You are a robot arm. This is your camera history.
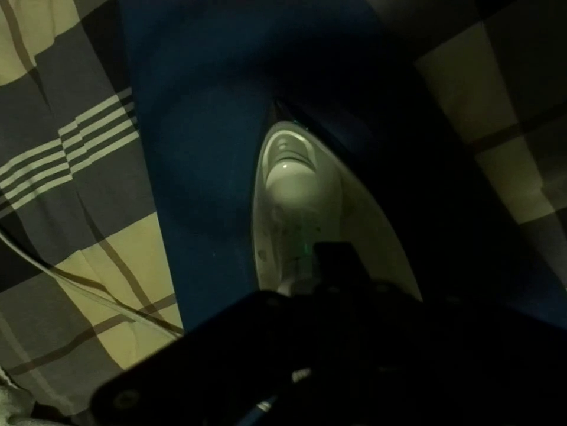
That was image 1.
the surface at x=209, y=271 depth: 0.364 meters
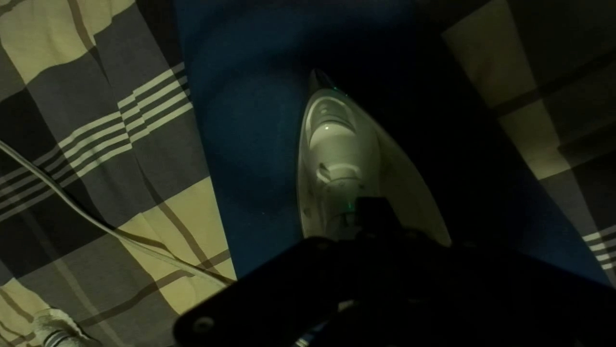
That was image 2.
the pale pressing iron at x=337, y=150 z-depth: 0.208 meters
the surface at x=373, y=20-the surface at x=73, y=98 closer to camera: the surface at x=373, y=20
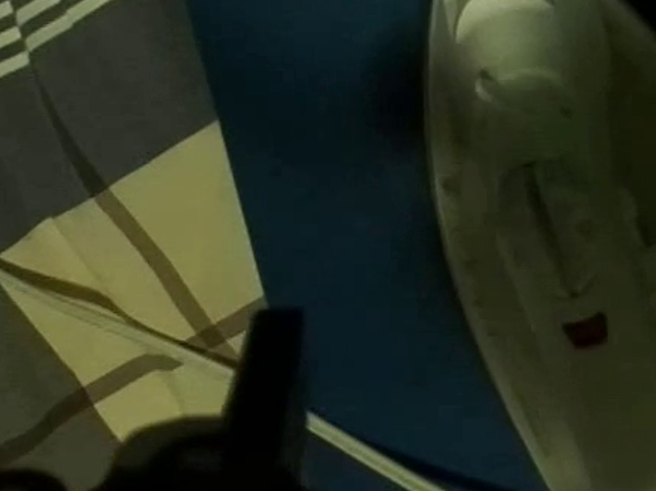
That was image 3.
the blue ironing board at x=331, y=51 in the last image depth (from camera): 0.411 meters
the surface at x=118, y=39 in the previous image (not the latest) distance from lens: 0.311 meters
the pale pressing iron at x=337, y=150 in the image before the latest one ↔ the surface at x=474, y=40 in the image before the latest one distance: 0.152 meters
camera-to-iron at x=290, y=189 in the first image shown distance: 0.247 meters
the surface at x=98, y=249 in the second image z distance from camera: 0.374 meters
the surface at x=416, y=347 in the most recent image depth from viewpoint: 0.450 meters
